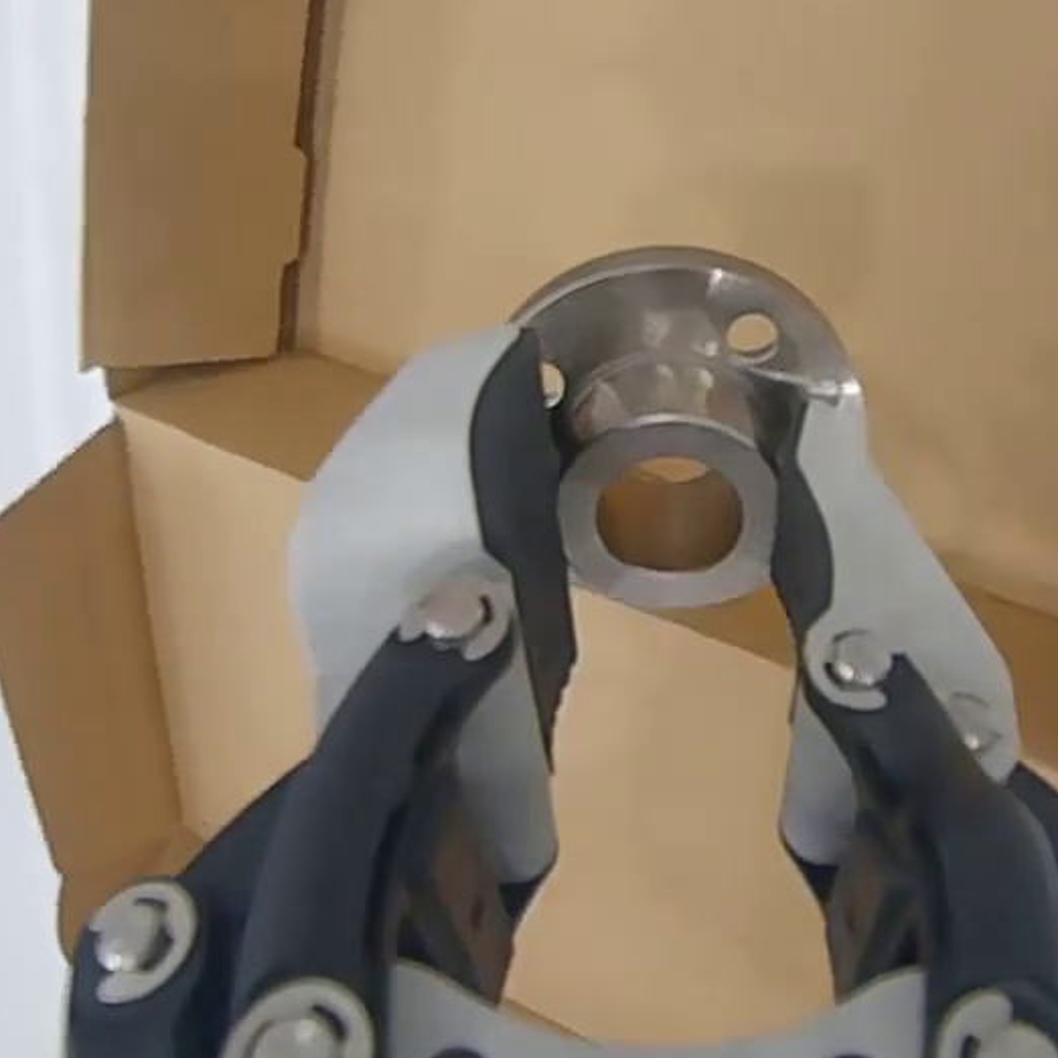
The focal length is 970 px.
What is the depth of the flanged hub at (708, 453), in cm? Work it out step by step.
Real size: about 5.0 cm
Edges: (665, 250), (739, 596)
Size in the image = sqrt((739 - 665)^2 + (596 - 250)^2) = 354 px
Depth = focal length * real size / size in the image = 970 * 5.0 / 354 = 13.7 cm
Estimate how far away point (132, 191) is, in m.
0.28
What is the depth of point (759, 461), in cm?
12.9
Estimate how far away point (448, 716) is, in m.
0.09
